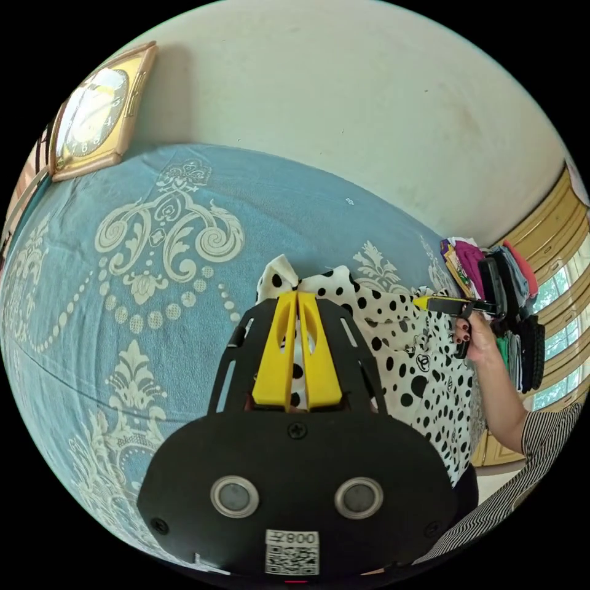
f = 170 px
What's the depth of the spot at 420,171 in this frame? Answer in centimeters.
55.3 cm
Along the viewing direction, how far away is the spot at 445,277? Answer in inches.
26.4 in
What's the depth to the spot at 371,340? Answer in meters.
0.304 m
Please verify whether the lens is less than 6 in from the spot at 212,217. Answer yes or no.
no
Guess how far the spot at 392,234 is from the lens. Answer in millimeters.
556 mm
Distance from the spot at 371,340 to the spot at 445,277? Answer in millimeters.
728 mm
